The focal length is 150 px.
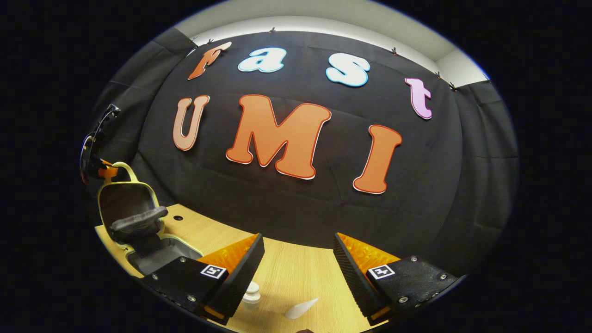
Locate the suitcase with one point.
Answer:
[134, 222]

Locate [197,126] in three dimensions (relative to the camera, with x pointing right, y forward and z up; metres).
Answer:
(-0.423, 0.488, 0.213)

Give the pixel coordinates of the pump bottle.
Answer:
[252,292]

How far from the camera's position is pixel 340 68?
1.405 ft

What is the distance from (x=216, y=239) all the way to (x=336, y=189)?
51.8 cm

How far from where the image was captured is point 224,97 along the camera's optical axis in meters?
0.47

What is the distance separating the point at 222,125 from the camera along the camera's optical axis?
19.13 inches

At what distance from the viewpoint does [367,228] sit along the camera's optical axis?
532 mm

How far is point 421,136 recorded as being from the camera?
44.6 centimetres

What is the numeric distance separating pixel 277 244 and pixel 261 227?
0.11 meters

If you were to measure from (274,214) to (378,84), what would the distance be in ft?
2.37

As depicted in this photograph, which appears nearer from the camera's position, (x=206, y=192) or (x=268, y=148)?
(x=268, y=148)

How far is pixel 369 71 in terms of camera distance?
41.7 cm

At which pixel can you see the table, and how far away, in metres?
[296, 273], 0.401 metres

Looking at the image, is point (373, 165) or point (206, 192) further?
point (206, 192)

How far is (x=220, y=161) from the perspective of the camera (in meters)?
0.51

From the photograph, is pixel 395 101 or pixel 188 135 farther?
pixel 188 135

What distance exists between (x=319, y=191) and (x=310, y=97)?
375mm

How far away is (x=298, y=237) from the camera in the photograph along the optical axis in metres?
0.57

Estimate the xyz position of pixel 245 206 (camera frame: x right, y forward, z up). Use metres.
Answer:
(-0.211, 0.550, -0.161)
